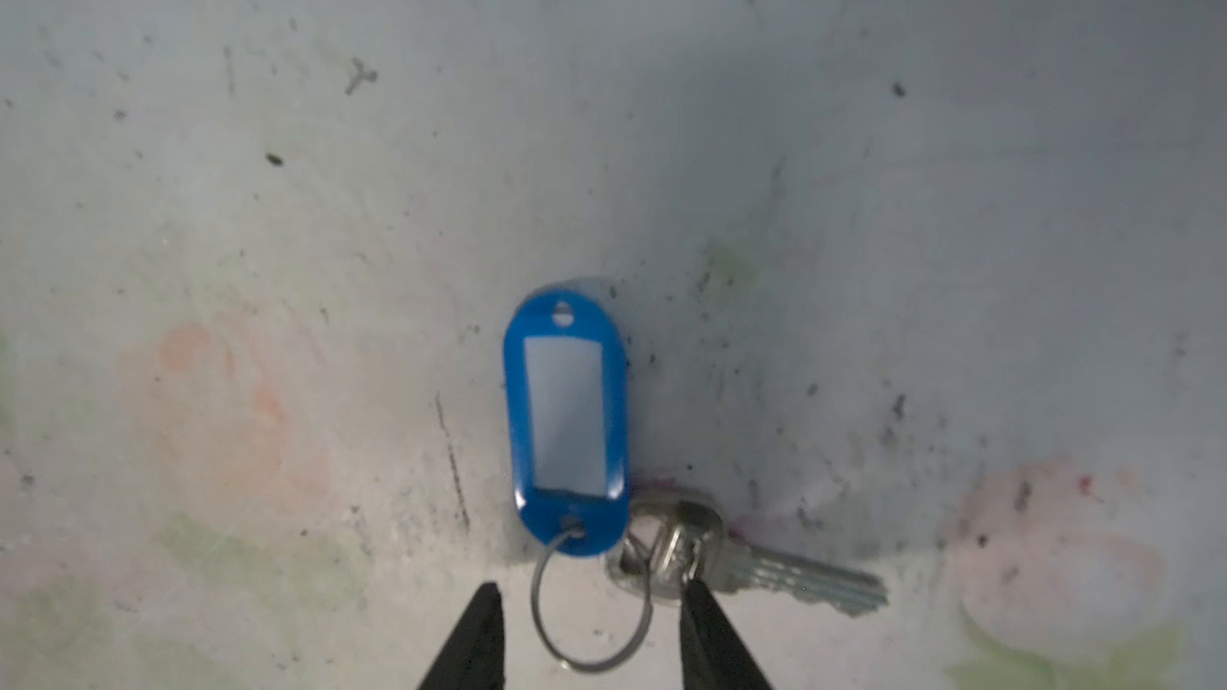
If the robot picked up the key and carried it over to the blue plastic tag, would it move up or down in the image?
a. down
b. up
b
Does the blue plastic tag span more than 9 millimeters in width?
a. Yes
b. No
a
